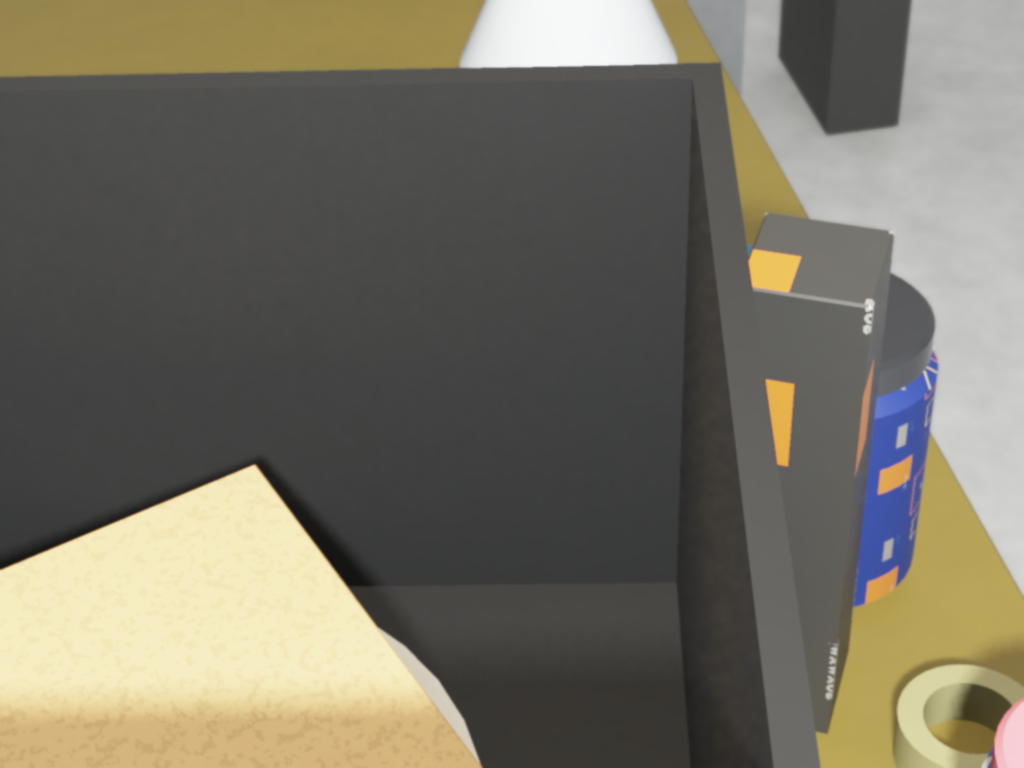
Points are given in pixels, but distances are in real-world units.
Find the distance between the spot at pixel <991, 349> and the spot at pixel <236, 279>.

136.7 centimetres

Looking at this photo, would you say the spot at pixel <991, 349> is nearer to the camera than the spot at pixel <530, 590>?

nope

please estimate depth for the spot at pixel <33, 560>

61.8 centimetres

